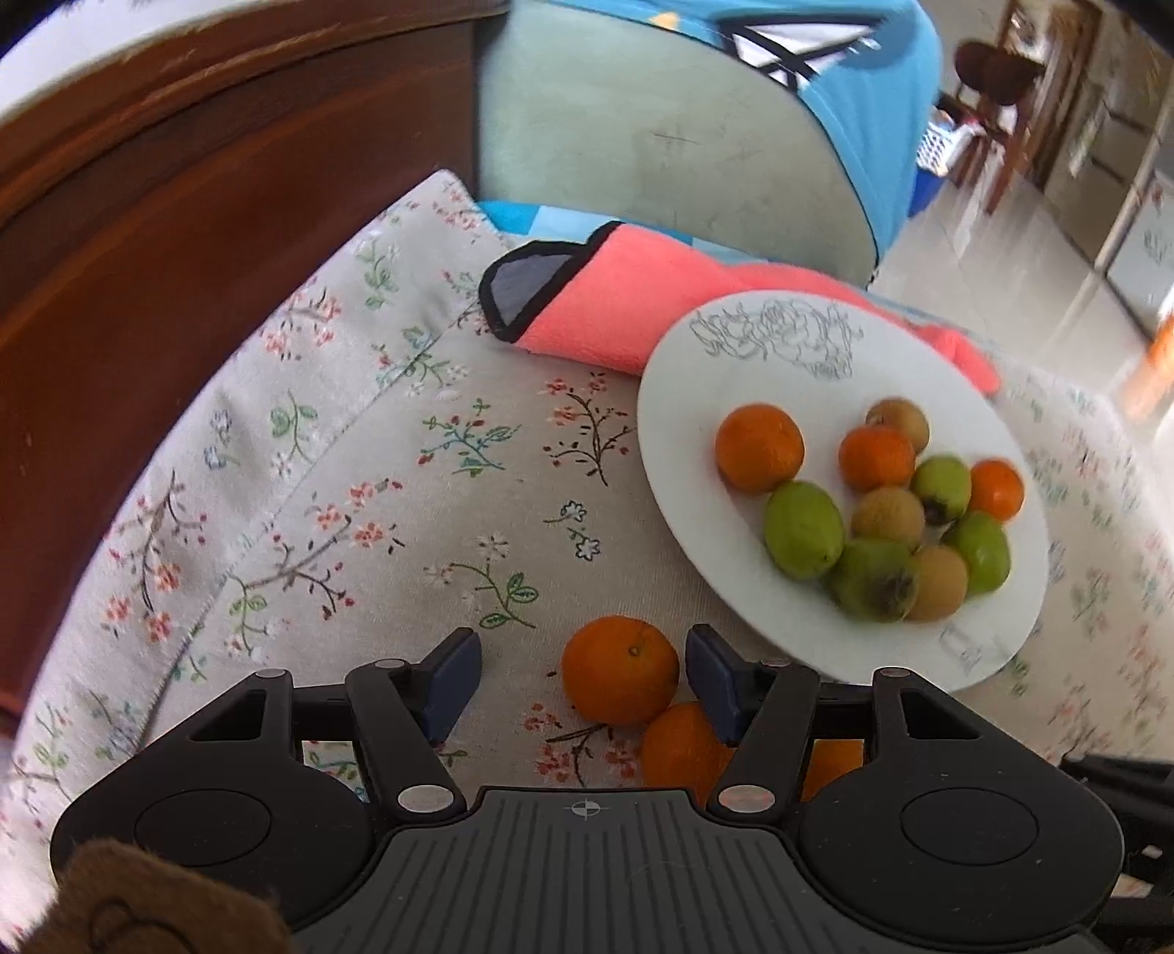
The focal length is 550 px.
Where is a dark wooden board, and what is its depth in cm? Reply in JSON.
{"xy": [147, 257], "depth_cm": 13.4}
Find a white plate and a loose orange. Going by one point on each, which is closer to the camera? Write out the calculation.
White plate: at (734, 360), depth ≈ 23.2 cm
Loose orange: at (621, 668), depth ≈ 14.2 cm
Comparison: 14.2 < 23.2
Answer: loose orange
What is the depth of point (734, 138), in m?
0.30
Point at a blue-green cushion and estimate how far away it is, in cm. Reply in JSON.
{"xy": [661, 133], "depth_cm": 31.0}
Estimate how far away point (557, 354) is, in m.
0.23
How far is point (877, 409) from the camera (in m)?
0.21
